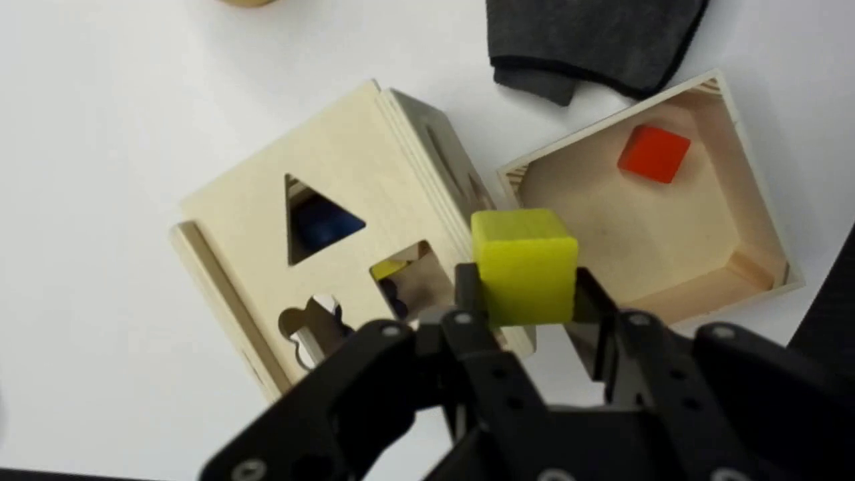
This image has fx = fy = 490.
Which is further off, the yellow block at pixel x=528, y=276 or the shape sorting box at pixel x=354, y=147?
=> the shape sorting box
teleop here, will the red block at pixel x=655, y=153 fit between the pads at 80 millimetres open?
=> yes
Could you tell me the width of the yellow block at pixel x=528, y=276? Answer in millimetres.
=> 31 millimetres
